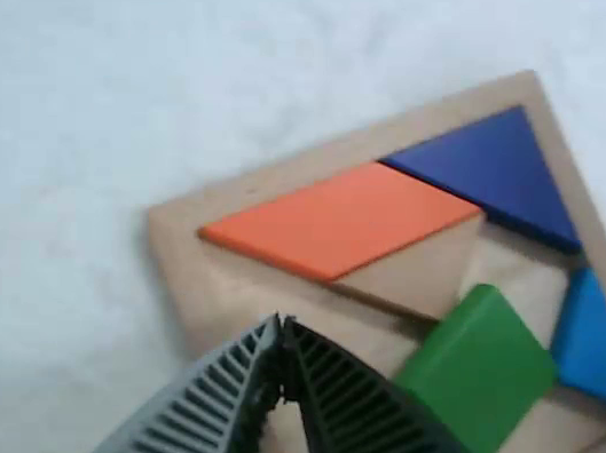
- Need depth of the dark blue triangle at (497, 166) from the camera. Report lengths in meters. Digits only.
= 0.16
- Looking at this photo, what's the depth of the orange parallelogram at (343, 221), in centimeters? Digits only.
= 15
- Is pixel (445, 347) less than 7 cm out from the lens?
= No.
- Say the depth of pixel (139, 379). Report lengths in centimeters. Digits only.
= 14
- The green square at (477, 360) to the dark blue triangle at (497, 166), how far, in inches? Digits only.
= 2
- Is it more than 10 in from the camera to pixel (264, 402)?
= No.
